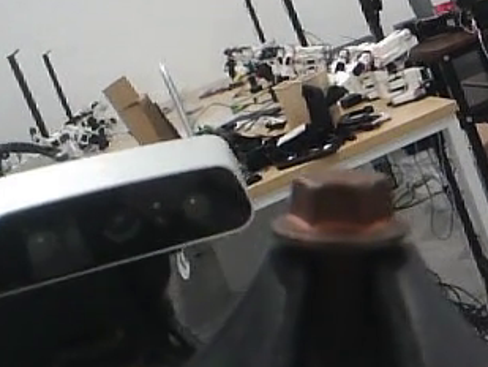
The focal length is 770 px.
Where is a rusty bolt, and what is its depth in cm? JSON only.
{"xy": [338, 208], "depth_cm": 11.0}
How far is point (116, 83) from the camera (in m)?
2.172
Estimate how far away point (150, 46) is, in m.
4.487
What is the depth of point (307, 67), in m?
2.892
